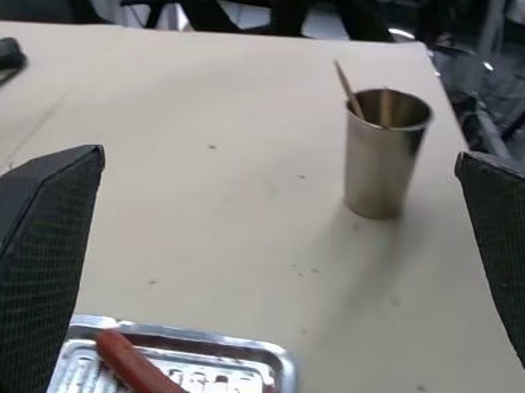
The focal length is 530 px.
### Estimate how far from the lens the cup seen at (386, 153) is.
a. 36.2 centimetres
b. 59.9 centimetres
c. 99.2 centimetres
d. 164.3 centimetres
a

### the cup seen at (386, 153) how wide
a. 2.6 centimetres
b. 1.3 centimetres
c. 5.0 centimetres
c

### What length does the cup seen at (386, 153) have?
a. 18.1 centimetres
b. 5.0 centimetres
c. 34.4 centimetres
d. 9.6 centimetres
d

